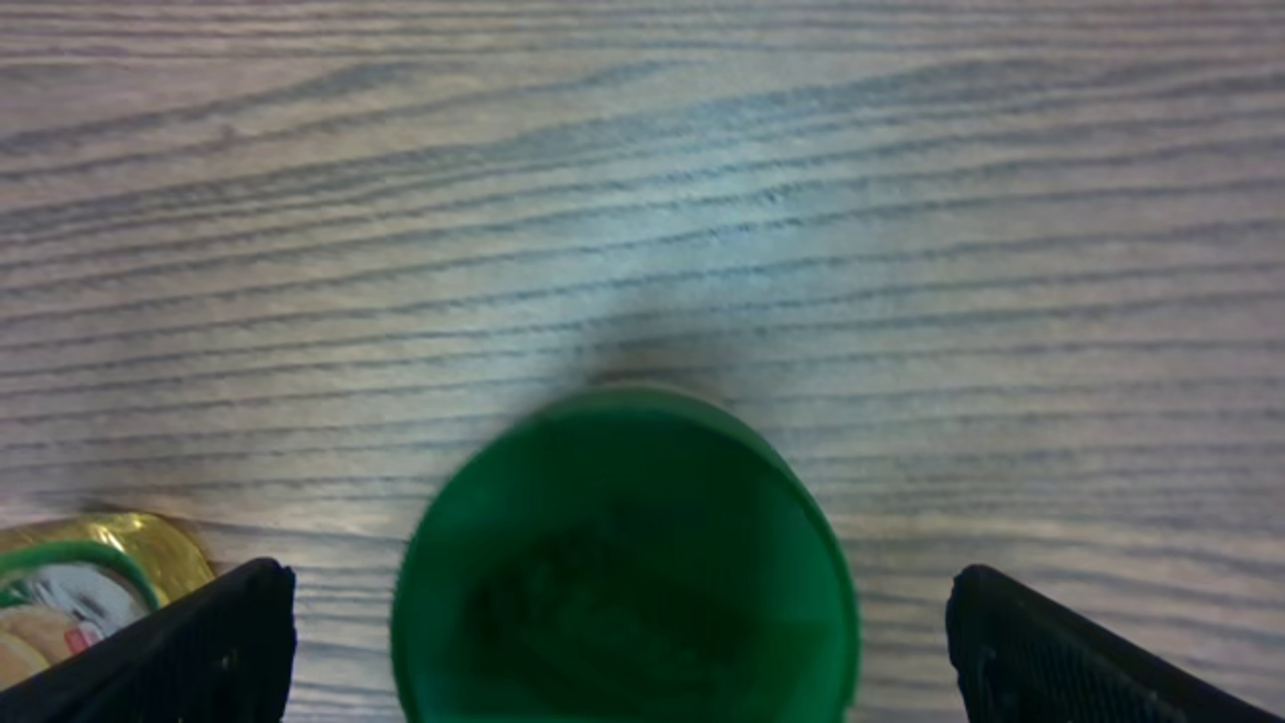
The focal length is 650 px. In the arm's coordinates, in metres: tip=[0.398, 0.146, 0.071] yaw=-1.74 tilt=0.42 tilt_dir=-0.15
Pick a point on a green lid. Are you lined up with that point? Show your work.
Green lid: at (627, 583)
Spot straight below the gripper: (635, 597)
Error right in the picture ≈ -0.001 m
Error up in the picture ≈ 0.004 m
Picture right, in the arm's axes = (cos(yaw), sin(yaw)) = (cos(-1.74), sin(-1.74)) = (-0.168, -0.986)
Picture up, in the arm's axes = (-sin(yaw), cos(yaw)) = (0.986, -0.168)
Move = error right × picture right + error up × picture up = -0.001 × (-0.168, -0.986) + 0.004 × (0.986, -0.168) = (0.004, 0.000) m
New position = tip + move = (0.398, 0.146) + (0.004, 0.000) = (0.402, 0.146) m
Length of the move = √(0.004² + 0.000²) = 0.004 m
Lined up (within 0.02 m)? 0.004 < 0.02, so yes
